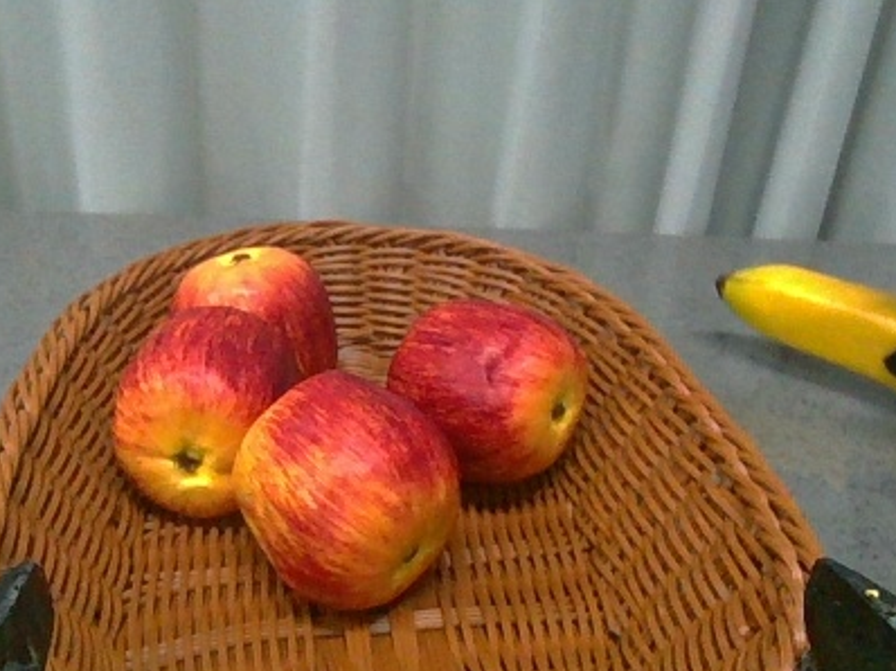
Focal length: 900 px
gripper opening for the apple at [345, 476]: 0.068 m
